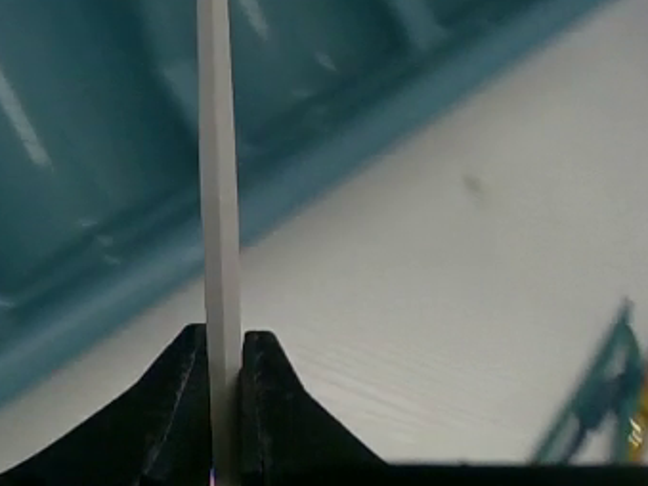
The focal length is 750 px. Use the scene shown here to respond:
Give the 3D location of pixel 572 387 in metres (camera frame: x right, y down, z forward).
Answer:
(0.148, 0.087, 0.459)

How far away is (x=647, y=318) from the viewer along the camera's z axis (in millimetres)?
490

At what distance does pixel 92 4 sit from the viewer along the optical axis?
309mm

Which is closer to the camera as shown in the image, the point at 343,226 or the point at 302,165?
the point at 302,165

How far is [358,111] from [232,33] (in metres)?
0.088

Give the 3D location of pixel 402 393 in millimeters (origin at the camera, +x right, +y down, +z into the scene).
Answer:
(42, 81, 408)

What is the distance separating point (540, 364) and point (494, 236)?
0.081 m

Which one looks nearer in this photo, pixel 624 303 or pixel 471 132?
pixel 471 132

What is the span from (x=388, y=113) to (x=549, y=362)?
220mm

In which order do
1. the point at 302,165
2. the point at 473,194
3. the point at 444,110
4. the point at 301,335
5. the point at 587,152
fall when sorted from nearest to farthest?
the point at 302,165, the point at 444,110, the point at 301,335, the point at 473,194, the point at 587,152

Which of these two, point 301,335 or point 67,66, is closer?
point 67,66

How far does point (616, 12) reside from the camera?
49.7 cm

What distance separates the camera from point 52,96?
320mm

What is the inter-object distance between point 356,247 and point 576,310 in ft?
0.506

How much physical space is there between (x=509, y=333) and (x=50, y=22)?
0.976 feet

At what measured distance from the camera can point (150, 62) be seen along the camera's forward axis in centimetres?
30.6

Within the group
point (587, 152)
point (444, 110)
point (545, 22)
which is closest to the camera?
point (444, 110)

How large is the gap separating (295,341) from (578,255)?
0.638 ft

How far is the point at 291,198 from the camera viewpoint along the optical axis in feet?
0.934

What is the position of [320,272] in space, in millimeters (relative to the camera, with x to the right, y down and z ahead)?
(-3, 16, 391)

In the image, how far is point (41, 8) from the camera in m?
0.315

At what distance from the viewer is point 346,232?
39.9 cm

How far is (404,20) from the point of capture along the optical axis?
36.1 cm
